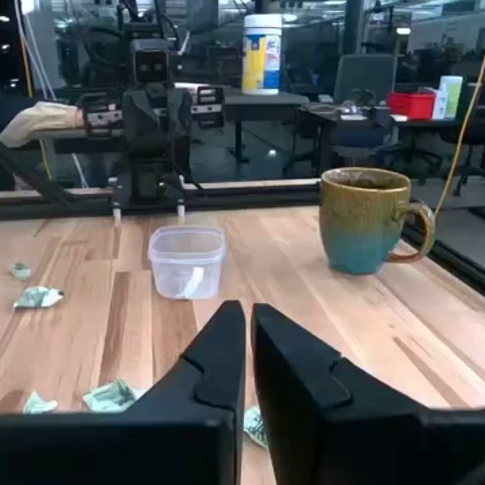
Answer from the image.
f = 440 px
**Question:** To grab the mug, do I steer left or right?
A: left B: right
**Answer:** B

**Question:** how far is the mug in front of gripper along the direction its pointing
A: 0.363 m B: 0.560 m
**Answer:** A

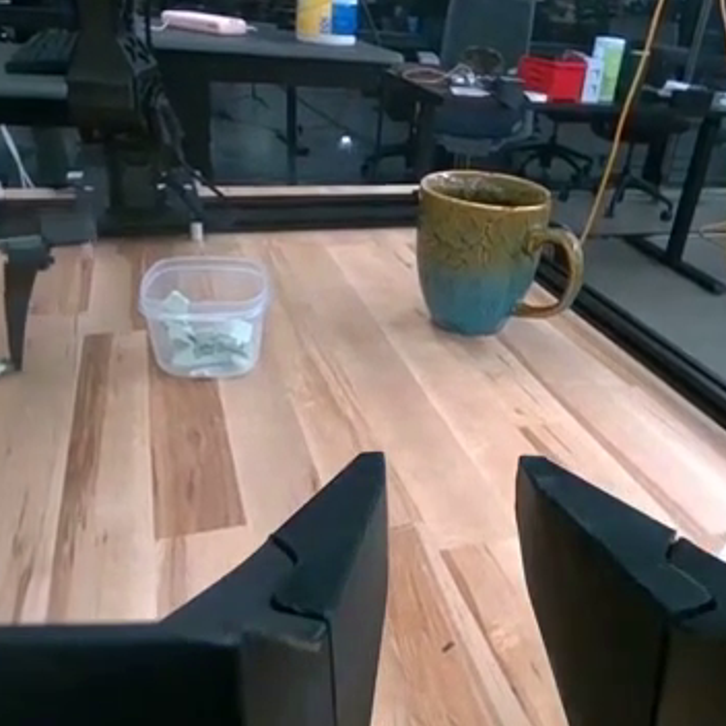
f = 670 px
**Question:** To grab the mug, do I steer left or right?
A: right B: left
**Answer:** A

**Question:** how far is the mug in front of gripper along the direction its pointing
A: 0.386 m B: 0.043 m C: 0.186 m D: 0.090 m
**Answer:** A

